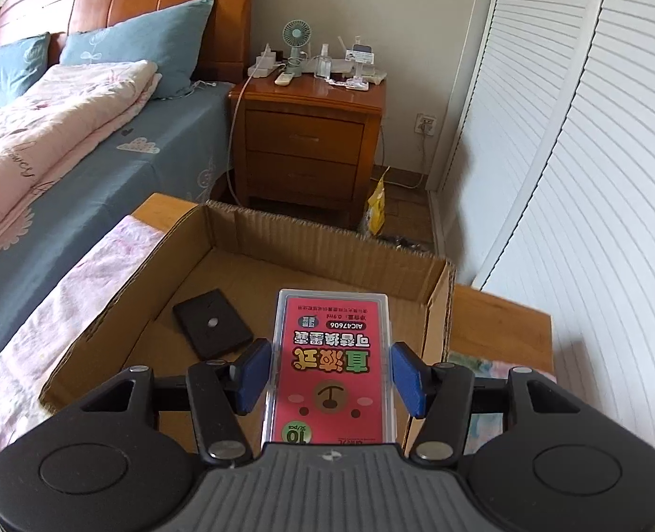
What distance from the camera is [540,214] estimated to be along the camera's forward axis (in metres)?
0.557

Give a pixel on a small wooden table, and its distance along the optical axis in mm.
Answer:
[508,316], 356 mm

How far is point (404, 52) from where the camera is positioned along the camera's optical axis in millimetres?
1134

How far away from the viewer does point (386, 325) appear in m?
0.151

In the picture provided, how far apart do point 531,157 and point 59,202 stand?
100.3 cm

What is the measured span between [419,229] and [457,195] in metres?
0.214

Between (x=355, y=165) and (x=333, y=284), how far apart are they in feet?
2.688

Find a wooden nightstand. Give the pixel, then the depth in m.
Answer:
(306, 142), 1.057 m

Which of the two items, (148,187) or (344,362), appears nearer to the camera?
(344,362)

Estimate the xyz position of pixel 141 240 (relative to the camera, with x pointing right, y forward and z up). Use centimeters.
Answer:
(-22.9, 39.0, 3.1)

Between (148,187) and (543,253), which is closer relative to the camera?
(543,253)

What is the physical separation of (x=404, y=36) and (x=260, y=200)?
0.844 meters

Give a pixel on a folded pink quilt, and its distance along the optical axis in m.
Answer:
(51, 123), 0.595 m

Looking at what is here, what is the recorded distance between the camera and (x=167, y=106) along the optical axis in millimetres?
907

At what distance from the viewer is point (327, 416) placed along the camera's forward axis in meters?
0.125

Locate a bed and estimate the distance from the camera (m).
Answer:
(107, 146), 0.728 m

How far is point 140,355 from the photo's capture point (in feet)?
0.872

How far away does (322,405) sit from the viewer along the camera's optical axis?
0.128 m

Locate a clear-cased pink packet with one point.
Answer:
[332,368]

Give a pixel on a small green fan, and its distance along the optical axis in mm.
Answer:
(296, 36), 997 mm

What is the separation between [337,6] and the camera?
103.4 centimetres

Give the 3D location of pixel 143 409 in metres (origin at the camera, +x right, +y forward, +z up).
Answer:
(-0.042, 0.067, -0.032)

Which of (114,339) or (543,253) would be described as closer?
(114,339)
